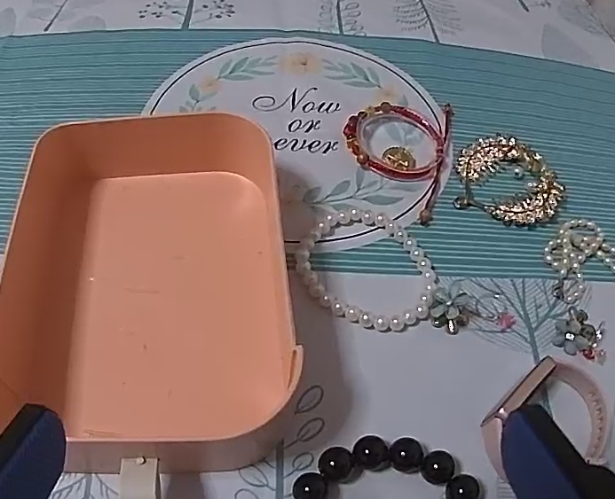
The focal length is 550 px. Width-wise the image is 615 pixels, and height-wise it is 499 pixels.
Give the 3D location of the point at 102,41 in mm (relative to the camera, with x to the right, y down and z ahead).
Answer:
(-165, -169, 396)

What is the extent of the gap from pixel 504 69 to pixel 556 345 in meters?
0.246

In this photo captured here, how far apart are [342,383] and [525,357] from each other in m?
0.095

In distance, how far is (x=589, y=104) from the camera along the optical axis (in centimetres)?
39.3

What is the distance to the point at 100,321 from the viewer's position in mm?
254

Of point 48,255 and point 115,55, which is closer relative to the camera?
point 48,255

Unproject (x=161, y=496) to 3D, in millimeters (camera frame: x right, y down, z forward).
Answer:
(-61, 105, 208)

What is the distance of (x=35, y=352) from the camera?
23.2 centimetres

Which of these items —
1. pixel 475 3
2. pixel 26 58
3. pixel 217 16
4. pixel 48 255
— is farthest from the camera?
pixel 475 3

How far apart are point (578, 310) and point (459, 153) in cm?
12.7

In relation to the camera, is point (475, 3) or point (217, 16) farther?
point (475, 3)

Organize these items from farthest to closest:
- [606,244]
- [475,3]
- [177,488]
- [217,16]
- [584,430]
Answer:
[475,3] → [217,16] → [606,244] → [584,430] → [177,488]

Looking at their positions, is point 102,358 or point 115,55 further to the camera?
point 115,55

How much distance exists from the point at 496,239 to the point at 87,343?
0.750 ft

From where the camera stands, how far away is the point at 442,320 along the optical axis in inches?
10.52

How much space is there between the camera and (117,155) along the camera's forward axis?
0.296 meters

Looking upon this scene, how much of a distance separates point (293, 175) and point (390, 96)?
0.107 metres

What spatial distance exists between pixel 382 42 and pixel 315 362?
0.278 meters

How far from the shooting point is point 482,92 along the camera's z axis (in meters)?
0.383

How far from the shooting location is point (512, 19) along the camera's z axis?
46.4 cm

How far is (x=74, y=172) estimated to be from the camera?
296mm

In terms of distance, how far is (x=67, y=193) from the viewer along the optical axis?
0.954 feet

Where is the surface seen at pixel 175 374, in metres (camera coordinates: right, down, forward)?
(-0.061, 0.058, 0.241)
